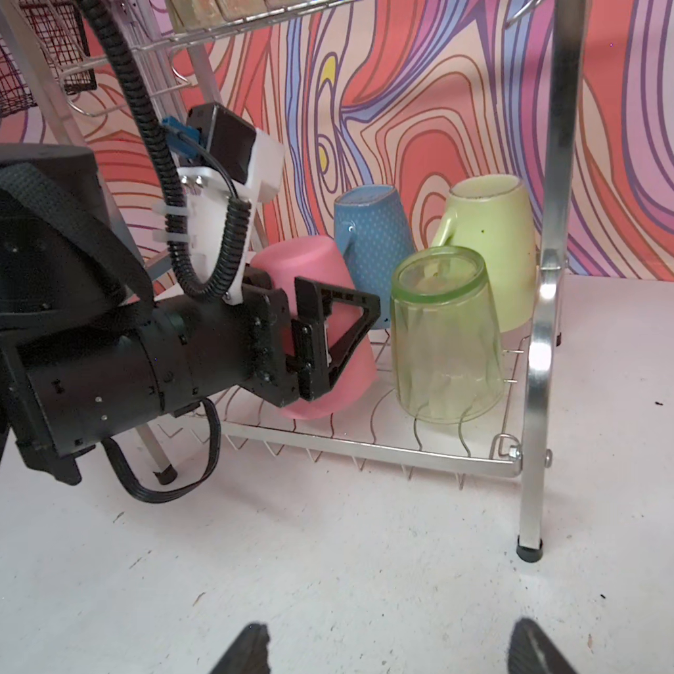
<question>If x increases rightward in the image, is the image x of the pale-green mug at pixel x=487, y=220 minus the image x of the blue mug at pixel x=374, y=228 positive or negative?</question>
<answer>positive</answer>
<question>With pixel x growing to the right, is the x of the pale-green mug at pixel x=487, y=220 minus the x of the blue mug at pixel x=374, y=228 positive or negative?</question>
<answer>positive</answer>
